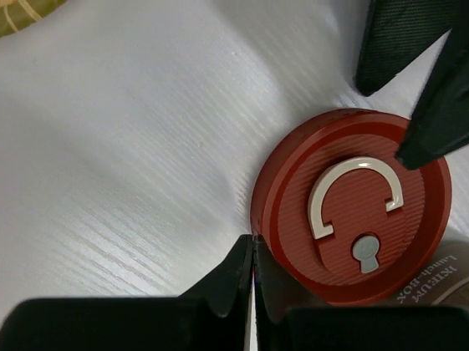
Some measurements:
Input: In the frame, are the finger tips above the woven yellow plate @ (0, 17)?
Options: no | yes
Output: no
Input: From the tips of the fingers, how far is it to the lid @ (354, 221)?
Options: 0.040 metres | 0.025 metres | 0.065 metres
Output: 0.065 metres
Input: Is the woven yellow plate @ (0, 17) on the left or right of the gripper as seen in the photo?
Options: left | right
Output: left
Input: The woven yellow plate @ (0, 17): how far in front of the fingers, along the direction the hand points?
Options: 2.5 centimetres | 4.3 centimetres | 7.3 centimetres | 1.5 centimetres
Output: 4.3 centimetres
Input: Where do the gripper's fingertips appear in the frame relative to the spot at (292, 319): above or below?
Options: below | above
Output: above
